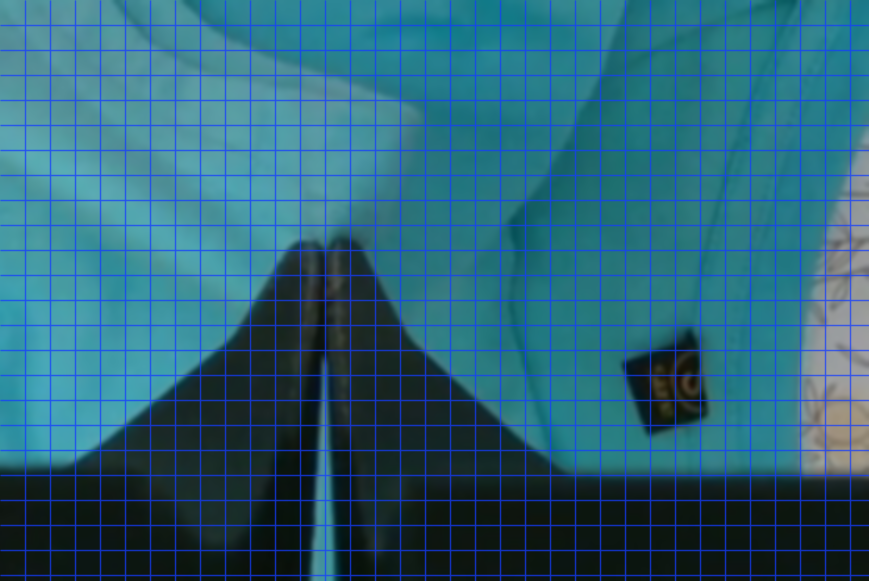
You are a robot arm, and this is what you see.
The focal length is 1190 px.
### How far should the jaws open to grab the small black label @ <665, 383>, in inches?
0.6 inches

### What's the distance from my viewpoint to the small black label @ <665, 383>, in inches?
9.7 inches

